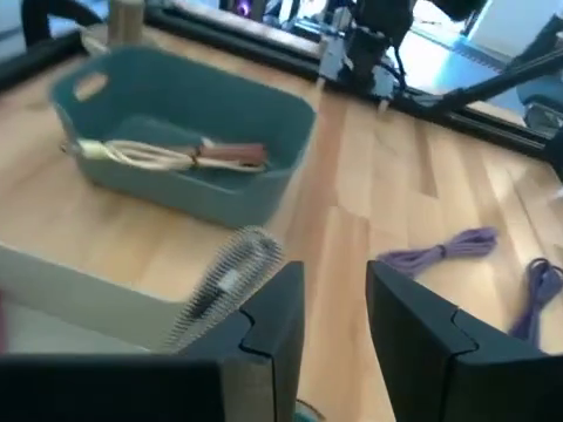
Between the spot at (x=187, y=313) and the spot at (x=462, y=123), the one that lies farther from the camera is the spot at (x=462, y=123).
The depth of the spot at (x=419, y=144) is 56 cm.
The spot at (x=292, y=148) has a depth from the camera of 39 cm.
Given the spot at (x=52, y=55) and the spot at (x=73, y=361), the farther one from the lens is the spot at (x=52, y=55).
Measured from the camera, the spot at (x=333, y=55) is 60 cm away.
